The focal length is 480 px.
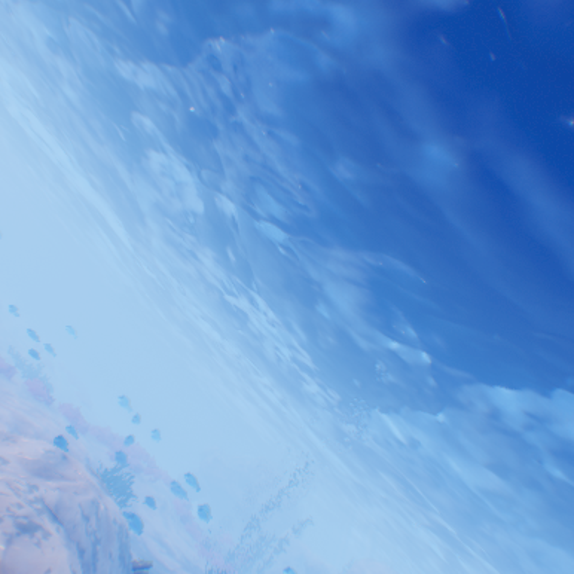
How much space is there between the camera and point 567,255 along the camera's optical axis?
9.53 metres

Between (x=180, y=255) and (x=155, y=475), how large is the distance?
1395cm

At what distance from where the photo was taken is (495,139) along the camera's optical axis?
888 cm

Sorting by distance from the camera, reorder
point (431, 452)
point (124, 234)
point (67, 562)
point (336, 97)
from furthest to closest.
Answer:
point (124, 234) → point (431, 452) → point (336, 97) → point (67, 562)

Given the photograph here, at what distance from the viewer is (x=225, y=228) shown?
21.1m

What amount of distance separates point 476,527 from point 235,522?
27.3 metres

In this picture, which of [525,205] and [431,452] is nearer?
[525,205]

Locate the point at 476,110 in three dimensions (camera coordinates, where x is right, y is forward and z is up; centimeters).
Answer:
(322, 877, 304)

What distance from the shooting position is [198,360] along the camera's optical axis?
5911cm

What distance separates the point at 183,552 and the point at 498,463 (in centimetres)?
1490

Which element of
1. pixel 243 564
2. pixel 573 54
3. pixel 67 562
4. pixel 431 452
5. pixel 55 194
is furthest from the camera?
pixel 55 194

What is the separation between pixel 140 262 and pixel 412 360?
31.2m

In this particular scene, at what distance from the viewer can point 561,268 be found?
9.83 meters

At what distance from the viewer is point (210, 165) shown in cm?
1786

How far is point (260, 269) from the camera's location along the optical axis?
70.5ft

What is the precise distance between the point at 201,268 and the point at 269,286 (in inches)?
312

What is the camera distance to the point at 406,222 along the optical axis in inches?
477

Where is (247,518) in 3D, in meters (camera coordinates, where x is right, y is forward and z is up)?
(-4.03, 45.63, -22.61)

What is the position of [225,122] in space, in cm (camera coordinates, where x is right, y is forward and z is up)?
(-201, 1497, 514)

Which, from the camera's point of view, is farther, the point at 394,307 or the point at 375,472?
the point at 375,472

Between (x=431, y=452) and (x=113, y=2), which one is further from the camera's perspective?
(x=431, y=452)

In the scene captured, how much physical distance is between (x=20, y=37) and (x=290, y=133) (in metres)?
19.8

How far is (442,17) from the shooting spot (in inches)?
317
